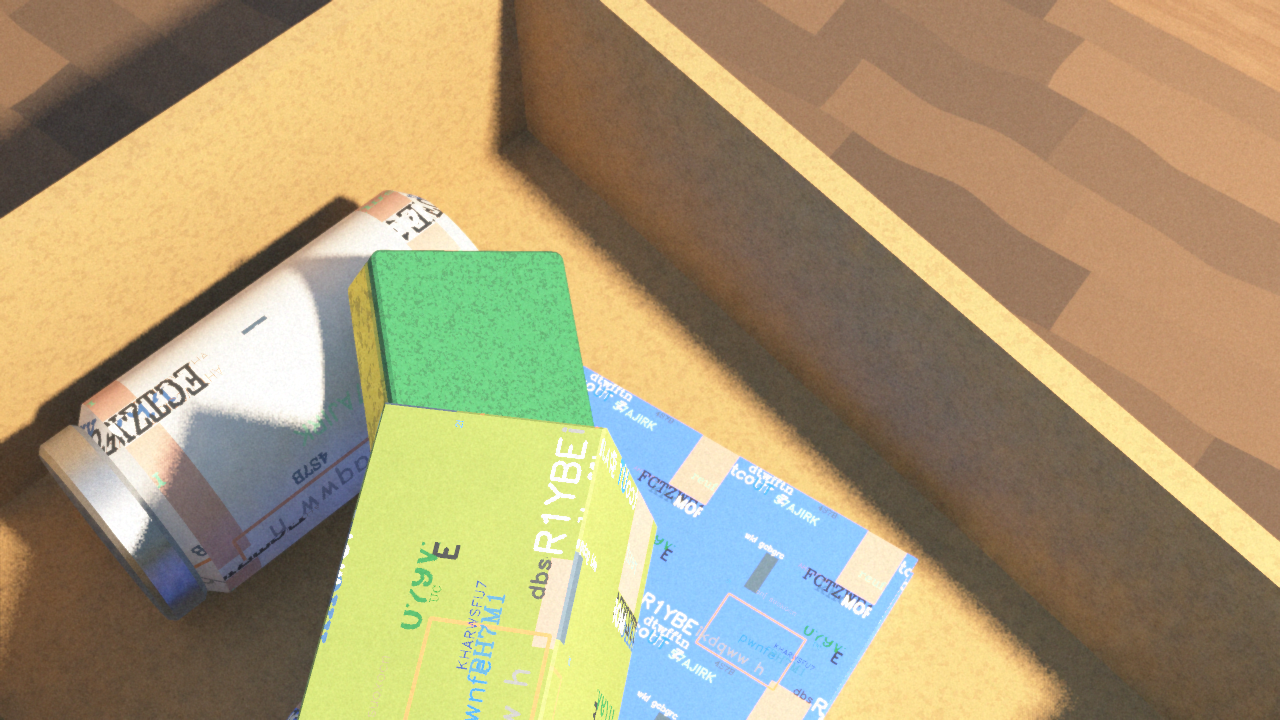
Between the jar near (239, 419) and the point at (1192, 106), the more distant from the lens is the point at (1192, 106).
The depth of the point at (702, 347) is 64.0 centimeters.
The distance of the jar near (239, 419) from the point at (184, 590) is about 5.7 centimeters.
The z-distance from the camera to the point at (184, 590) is 55.0 centimeters.
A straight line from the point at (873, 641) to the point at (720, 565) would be 5.7 centimeters long.
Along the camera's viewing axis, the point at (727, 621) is 57.6 centimeters out.
